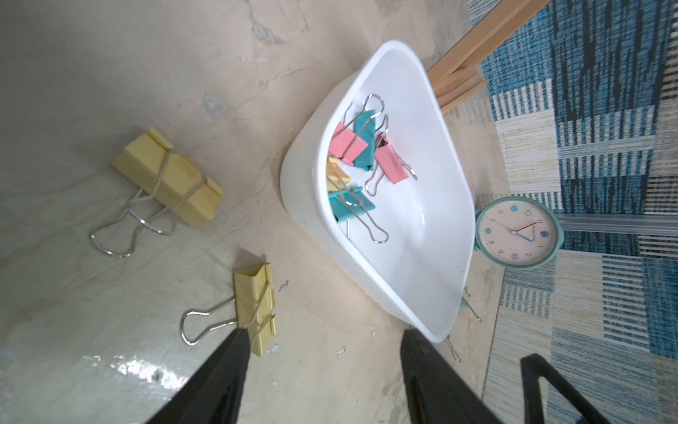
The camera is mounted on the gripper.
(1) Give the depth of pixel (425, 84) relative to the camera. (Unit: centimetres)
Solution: 19.2 centimeters
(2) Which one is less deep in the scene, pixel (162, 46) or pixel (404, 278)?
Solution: Pixel (162, 46)
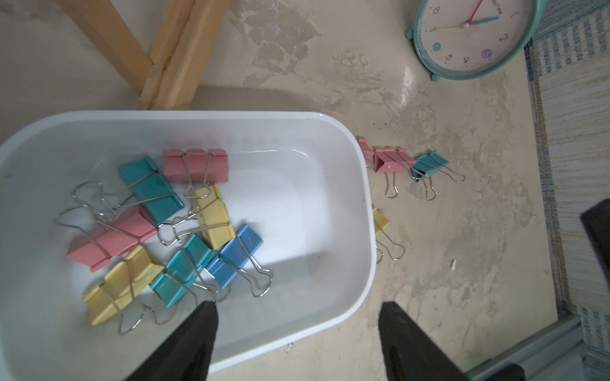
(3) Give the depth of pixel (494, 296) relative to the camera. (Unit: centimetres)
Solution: 35.9 centimeters
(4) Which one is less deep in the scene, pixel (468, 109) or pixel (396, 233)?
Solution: Pixel (396, 233)
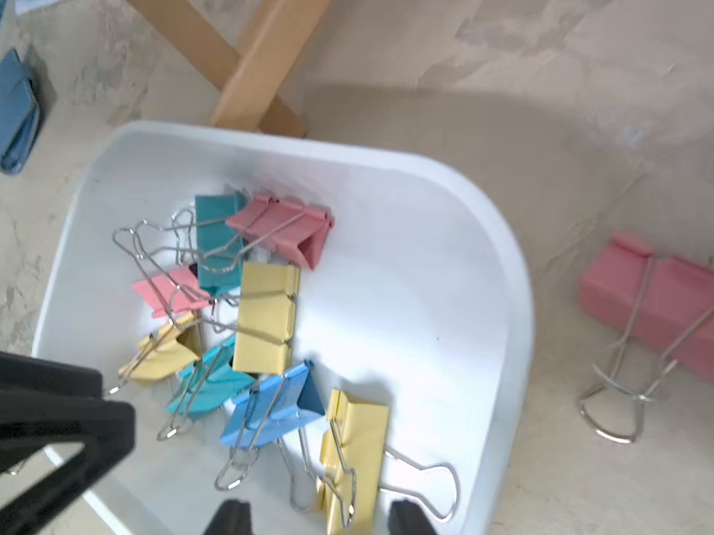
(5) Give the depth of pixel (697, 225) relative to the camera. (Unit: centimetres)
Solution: 17.2 centimeters
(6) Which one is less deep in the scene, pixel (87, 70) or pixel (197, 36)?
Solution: Pixel (197, 36)
